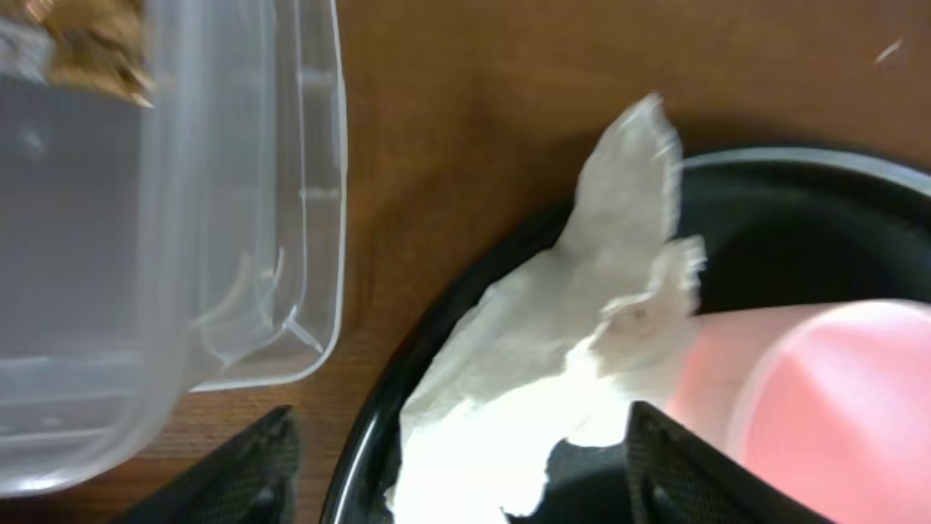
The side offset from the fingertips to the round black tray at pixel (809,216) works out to 15.2 centimetres to the right.
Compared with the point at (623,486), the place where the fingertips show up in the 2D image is higher.
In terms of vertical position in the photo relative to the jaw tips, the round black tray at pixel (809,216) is further up.
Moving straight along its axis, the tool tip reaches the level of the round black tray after 12.5 centimetres.
